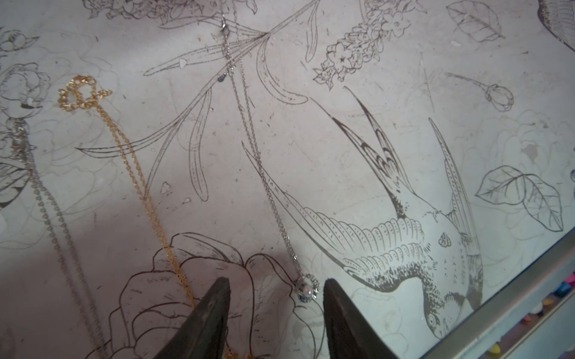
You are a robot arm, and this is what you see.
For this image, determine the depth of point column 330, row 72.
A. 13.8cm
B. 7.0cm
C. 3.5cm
A
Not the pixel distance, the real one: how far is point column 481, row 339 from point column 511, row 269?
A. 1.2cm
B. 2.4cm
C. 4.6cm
C
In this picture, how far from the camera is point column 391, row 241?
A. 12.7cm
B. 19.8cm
A
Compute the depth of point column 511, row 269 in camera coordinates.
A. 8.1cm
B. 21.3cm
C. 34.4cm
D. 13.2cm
D
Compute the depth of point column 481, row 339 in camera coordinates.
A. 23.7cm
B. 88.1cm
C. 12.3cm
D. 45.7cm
C
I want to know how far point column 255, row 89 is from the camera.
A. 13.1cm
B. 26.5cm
A
